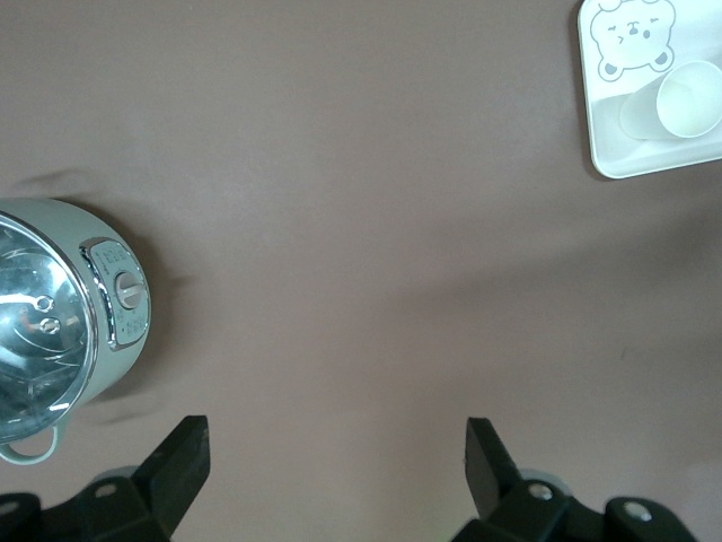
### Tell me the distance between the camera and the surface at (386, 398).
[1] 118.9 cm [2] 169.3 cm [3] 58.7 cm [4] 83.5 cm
3

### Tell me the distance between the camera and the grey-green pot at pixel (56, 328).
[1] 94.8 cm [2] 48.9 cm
2

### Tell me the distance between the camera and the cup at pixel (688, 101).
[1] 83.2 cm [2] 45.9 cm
2

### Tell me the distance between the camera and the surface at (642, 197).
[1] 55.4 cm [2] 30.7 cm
1

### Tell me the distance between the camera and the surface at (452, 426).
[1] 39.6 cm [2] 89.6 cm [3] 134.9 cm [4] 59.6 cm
4

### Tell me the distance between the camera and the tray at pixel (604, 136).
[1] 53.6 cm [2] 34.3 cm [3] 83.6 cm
1

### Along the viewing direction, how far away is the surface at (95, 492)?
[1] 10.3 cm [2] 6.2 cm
1

